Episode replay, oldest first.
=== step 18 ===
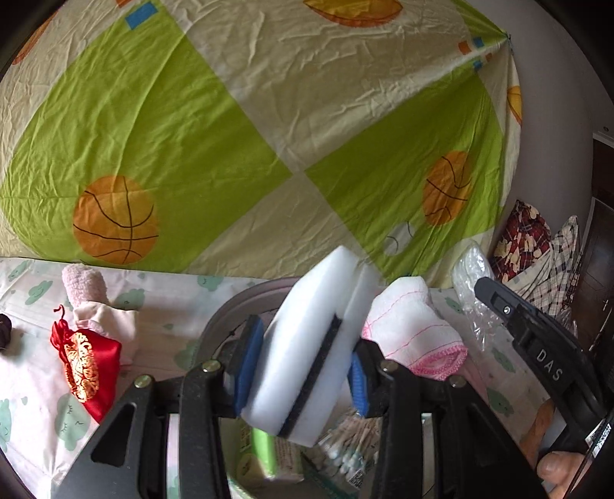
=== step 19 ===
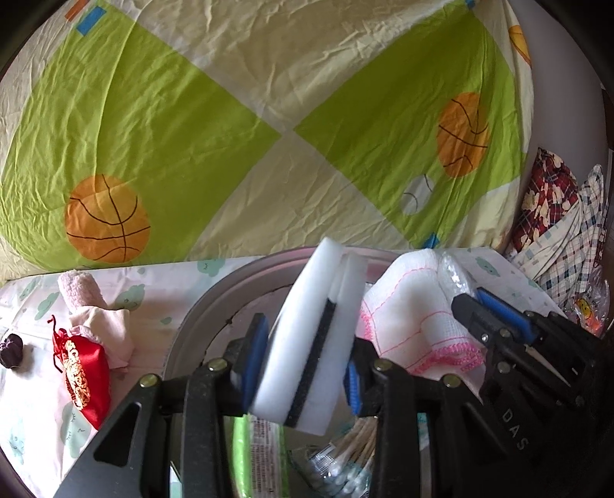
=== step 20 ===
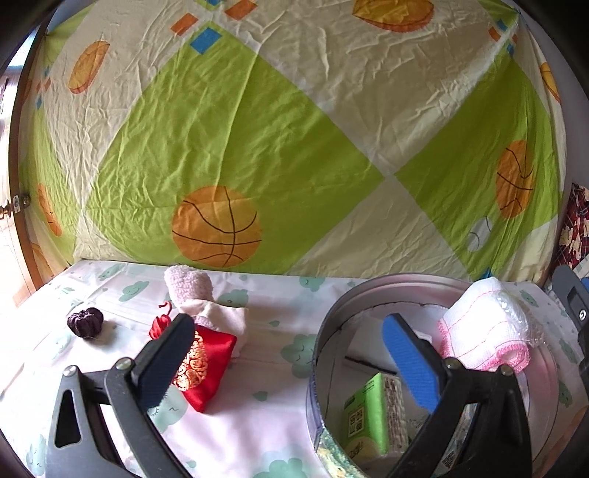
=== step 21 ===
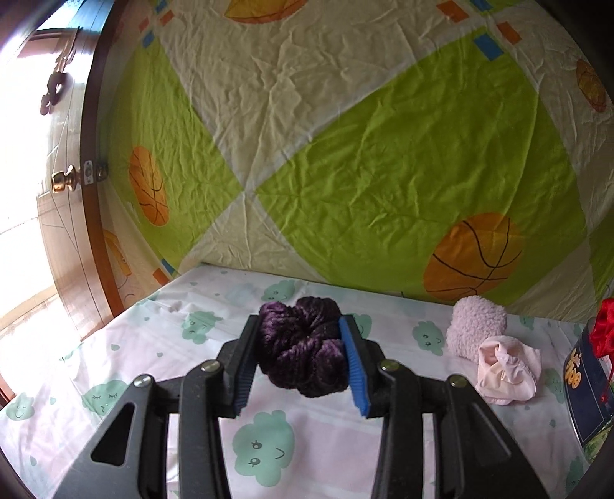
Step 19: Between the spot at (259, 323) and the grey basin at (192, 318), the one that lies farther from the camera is the grey basin at (192, 318).
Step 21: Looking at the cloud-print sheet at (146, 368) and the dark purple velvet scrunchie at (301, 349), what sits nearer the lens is the dark purple velvet scrunchie.
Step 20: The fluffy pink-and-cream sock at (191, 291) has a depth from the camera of 24.6cm.
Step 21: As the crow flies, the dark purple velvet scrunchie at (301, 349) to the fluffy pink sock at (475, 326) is 20.3cm.
